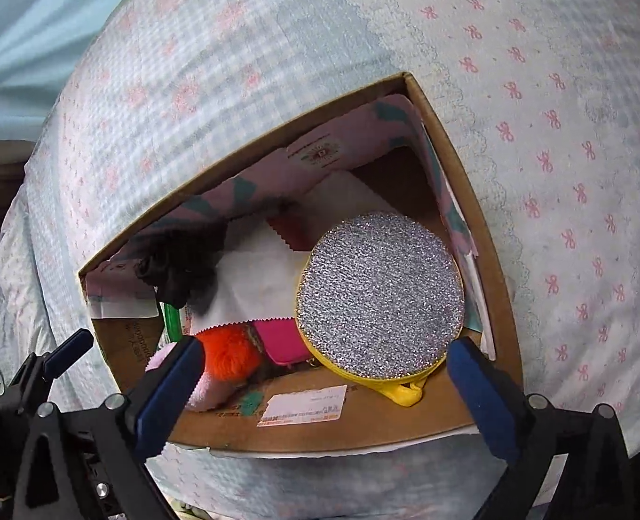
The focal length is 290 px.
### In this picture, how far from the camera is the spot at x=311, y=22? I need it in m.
About 0.189 m from the camera.

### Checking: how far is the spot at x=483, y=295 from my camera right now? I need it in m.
Somewhere near 0.113 m.

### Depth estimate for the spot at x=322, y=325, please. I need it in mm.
Depth: 162 mm.

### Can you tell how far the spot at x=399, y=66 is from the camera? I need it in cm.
Roughly 17.4 cm.

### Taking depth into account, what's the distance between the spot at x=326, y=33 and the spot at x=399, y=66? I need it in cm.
Just about 7.1 cm.

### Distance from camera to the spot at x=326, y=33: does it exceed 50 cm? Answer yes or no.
no

